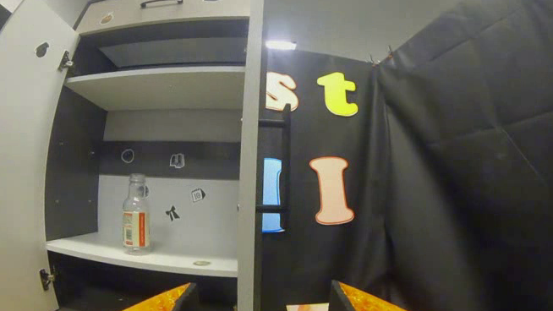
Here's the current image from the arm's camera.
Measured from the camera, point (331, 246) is 103.4 cm away.
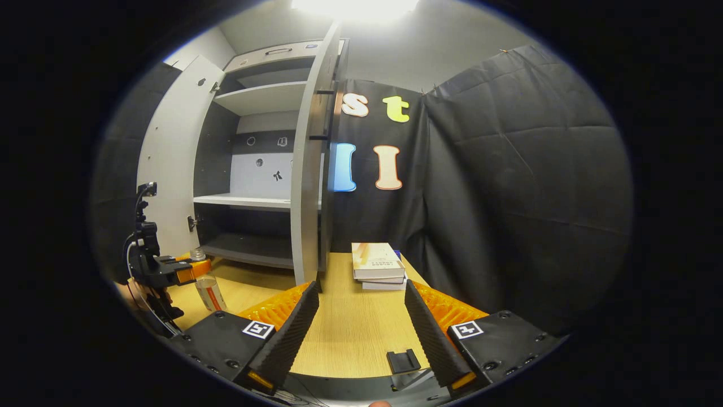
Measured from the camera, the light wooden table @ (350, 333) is 39.3 cm away.
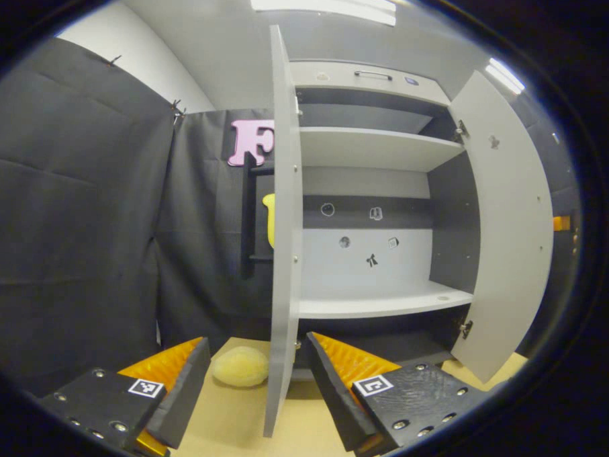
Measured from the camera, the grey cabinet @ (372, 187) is 74.3 cm away.
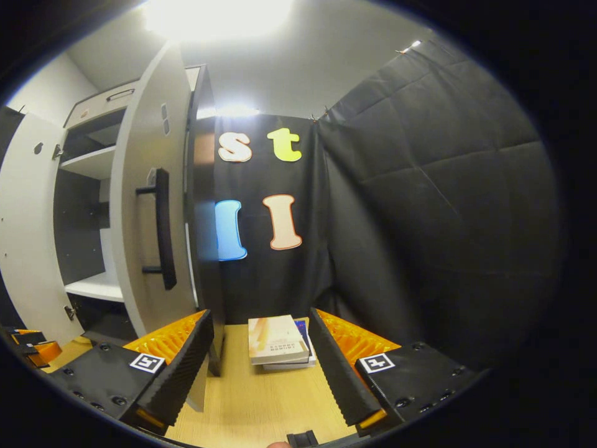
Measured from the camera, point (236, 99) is 105.7 cm away.
